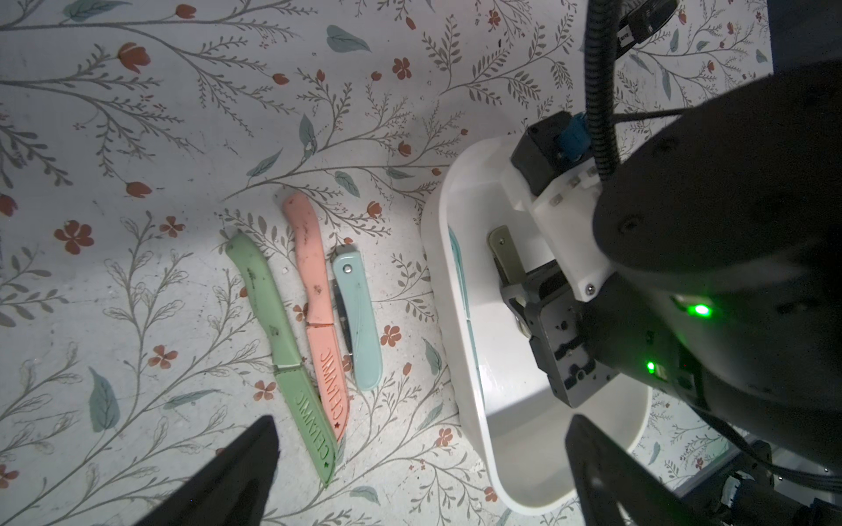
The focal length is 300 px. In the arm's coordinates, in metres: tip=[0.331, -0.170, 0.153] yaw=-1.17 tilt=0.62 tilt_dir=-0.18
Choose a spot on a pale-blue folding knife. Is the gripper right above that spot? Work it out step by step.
Pale-blue folding knife: at (355, 319)
Spot straight below the gripper: (356, 344)
Error right in the picture ≈ -0.002 m
Error up in the picture ≈ 0.017 m
Picture right, in the arm's axes = (cos(yaw), sin(yaw)) = (cos(-1.17), sin(-1.17)) = (0.390, -0.921)
Picture up, in the arm's axes = (-sin(yaw), cos(yaw)) = (0.921, 0.390)
Move = error right × picture right + error up × picture up = -0.002 × (0.390, -0.921) + 0.017 × (0.921, 0.390) = (0.015, 0.008) m
Target = tip + move = (0.331, -0.170) + (0.015, 0.008) = (0.346, -0.162) m
Distance to move = √(0.015² + 0.008²) = 0.017 m
Lined up (within 0.02 m)? 0.017 < 0.02, so yes
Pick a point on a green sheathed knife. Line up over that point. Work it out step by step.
Green sheathed knife: at (277, 328)
Spot straight below the gripper: (356, 344)
Error right in the picture ≈ -0.052 m
Error up in the picture ≈ 0.015 m
Picture right, in the arm's axes = (cos(yaw), sin(yaw)) = (cos(-1.17), sin(-1.17)) = (0.390, -0.921)
Picture up, in the arm's axes = (-sin(yaw), cos(yaw)) = (0.921, 0.390)
Move = error right × picture right + error up × picture up = -0.052 × (0.390, -0.921) + 0.015 × (0.921, 0.390) = (-0.006, 0.054) m
Target = tip + move = (0.331, -0.170) + (-0.006, 0.054) = (0.325, -0.116) m
Distance to move = √((-0.006)² + 0.054²) = 0.054 m
Lined up already (within 0.02 m)? 0.054 ≥ 0.02, so no
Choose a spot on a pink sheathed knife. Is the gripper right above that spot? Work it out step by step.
Pink sheathed knife: at (314, 291)
Spot straight below the gripper: (356, 344)
Error right in the picture ≈ -0.030 m
Error up in the picture ≈ 0.037 m
Picture right, in the arm's axes = (cos(yaw), sin(yaw)) = (cos(-1.17), sin(-1.17)) = (0.390, -0.921)
Picture up, in the arm's axes = (-sin(yaw), cos(yaw)) = (0.921, 0.390)
Move = error right × picture right + error up × picture up = -0.030 × (0.390, -0.921) + 0.037 × (0.921, 0.390) = (0.022, 0.042) m
Target = tip + move = (0.331, -0.170) + (0.022, 0.042) = (0.353, -0.128) m
Distance to move = √(0.022² + 0.042²) = 0.047 m
Lined up (within 0.02 m)? 0.047 ≥ 0.02, so no
